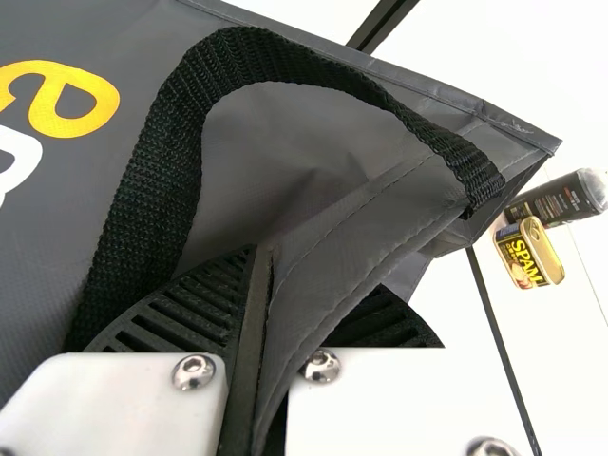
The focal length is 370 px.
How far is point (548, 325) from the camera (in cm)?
53.4
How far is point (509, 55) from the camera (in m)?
0.493
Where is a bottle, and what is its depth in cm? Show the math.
Pixel: (573, 197)
Endpoints: (552, 180), (564, 222)
Apparent size = √((564 - 552)² + (222 - 180)²) = 44 px
Real size ≈ 6.1 cm
Distance = focal length · real size / apparent size = 370 · 6.1 / 44 = 51.3 cm
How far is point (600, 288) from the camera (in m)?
0.627
